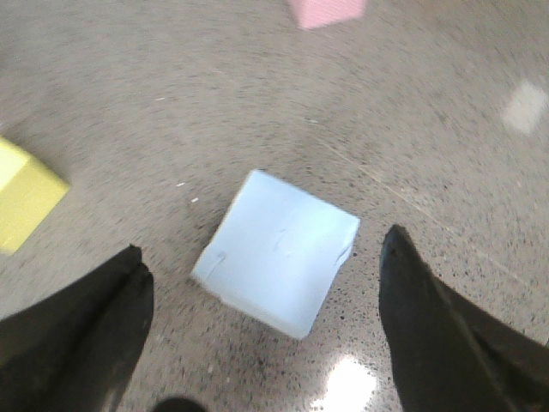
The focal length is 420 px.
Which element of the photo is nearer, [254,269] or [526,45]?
[254,269]

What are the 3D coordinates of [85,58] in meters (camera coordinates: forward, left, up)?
(0.377, 0.169, 0.114)

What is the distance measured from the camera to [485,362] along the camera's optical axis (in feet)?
0.23

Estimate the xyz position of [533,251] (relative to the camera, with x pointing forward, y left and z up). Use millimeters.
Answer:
(323, -196, -49)

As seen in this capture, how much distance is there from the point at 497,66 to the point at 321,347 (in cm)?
29.2

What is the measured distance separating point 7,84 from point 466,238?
0.40 meters

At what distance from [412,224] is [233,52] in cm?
21.6

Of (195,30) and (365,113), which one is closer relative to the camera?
(365,113)

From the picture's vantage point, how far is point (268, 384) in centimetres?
28.4

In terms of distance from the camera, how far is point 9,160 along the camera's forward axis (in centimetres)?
27.2

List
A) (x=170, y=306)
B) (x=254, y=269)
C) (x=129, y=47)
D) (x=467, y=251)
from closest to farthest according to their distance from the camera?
(x=254, y=269) < (x=170, y=306) < (x=467, y=251) < (x=129, y=47)

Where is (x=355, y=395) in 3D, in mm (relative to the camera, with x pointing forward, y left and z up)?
(283, -54, -139)

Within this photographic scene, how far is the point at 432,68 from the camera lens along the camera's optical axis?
38.2 centimetres

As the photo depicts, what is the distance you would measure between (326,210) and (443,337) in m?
0.15

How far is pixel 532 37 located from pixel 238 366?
0.39 metres

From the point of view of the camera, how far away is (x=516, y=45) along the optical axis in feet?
1.29

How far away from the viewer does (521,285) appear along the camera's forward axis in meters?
0.31

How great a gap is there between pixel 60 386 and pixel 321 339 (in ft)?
0.80

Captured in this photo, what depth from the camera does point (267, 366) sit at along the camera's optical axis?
11.32 inches

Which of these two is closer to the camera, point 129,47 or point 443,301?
point 443,301

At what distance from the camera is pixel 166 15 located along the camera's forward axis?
39.7cm

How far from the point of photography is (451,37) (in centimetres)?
39.5

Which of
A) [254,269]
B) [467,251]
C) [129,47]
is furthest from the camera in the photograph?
[129,47]
